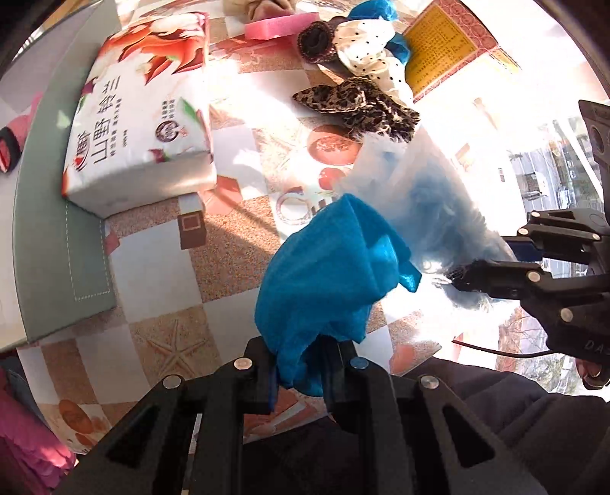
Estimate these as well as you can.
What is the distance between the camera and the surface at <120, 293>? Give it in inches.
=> 5.5 inches.
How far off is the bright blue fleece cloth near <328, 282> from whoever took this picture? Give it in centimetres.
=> 7.4 centimetres.
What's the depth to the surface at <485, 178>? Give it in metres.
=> 0.248 metres.
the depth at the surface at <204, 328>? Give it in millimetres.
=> 156 millimetres.
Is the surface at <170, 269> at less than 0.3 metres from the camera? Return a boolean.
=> True
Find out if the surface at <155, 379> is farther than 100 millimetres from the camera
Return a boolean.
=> True
